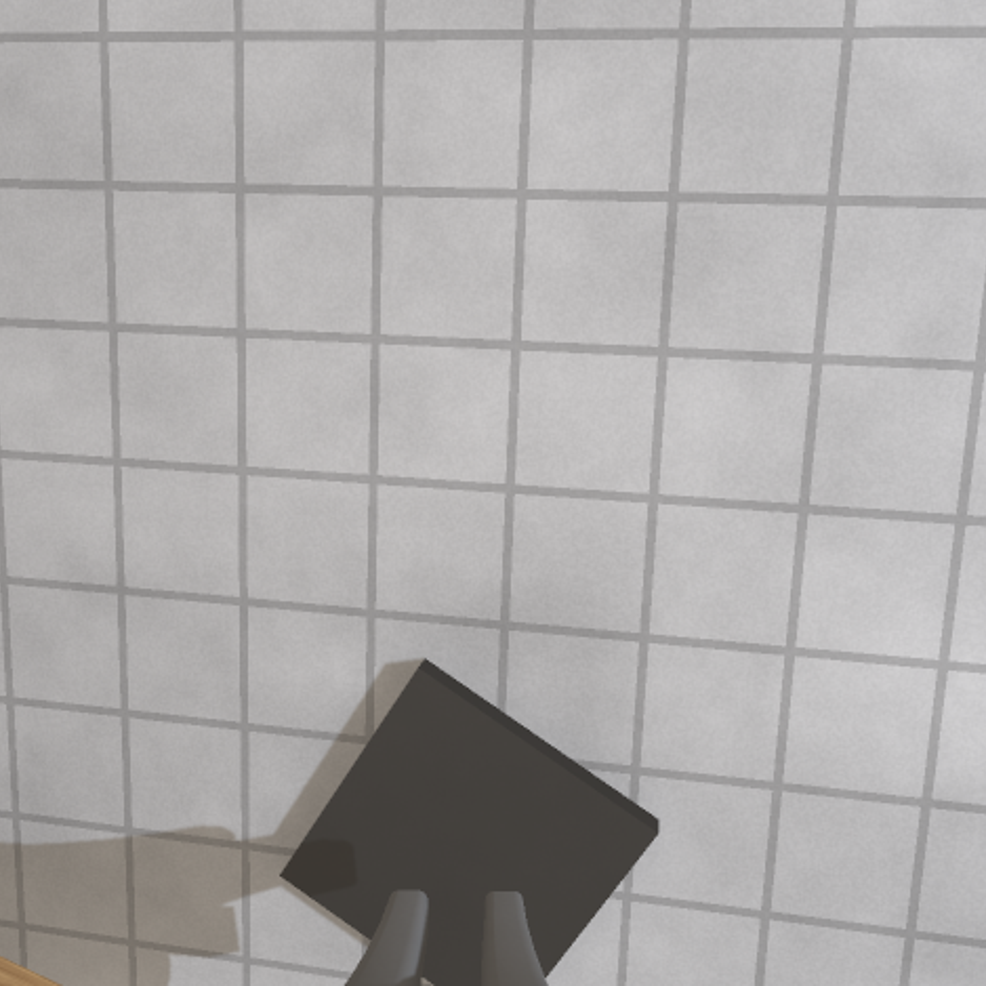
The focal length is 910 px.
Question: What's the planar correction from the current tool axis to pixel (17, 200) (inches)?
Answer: left: 3.8 in, then up: 5.2 in

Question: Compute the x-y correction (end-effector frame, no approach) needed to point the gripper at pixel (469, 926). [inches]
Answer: right: 0.0 in, then down: 0.9 in

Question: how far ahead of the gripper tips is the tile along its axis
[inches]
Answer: 1.1 in

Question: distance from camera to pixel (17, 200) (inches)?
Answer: 7.8 in

